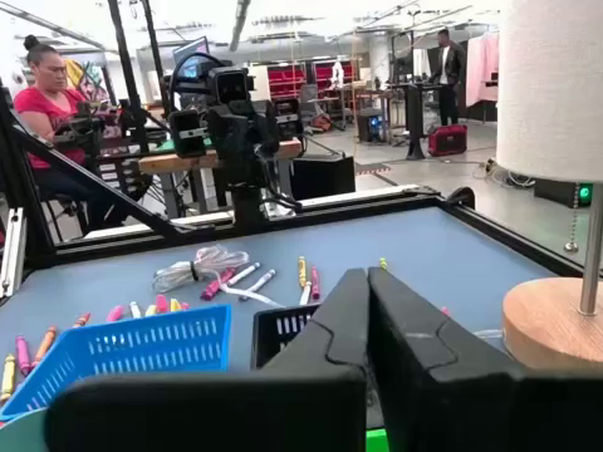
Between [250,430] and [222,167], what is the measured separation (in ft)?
2.263

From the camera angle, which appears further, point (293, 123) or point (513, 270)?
point (293, 123)

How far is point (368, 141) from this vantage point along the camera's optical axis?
4493mm

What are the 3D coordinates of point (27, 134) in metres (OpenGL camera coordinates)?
(-0.451, 0.150, -0.694)

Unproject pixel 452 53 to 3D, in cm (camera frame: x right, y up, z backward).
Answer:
(154.3, 175.8, -405.9)

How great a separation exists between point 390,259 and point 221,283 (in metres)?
0.231

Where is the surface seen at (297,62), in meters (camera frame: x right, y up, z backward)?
(-0.039, 1.634, -4.075)

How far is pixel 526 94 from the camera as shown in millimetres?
279

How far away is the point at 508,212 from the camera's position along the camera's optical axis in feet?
8.684

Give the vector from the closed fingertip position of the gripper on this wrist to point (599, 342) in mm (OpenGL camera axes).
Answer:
(219, -74, -200)

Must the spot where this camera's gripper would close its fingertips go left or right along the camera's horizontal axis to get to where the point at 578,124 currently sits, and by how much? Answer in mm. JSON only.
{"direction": "right", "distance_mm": 162}

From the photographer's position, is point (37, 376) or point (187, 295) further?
point (187, 295)

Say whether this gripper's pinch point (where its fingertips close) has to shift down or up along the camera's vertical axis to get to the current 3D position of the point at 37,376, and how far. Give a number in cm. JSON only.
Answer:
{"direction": "down", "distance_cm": 9.9}

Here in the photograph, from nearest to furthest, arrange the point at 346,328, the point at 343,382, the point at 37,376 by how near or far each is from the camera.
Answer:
1. the point at 343,382
2. the point at 346,328
3. the point at 37,376

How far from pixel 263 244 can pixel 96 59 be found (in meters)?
3.427

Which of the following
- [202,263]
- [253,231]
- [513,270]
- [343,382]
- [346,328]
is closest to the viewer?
[343,382]

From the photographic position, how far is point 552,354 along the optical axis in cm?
31.3

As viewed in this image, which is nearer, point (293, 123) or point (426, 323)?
point (426, 323)

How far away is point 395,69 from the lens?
13.867ft

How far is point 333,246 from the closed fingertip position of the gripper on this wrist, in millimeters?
522

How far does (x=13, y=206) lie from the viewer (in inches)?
27.01

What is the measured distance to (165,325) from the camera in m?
0.389

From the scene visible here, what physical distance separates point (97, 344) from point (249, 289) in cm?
18.1

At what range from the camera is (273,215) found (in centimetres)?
78.2

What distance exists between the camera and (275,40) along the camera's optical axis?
397.8cm

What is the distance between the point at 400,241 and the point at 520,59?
368 mm

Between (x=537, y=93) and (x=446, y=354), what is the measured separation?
27.4 cm
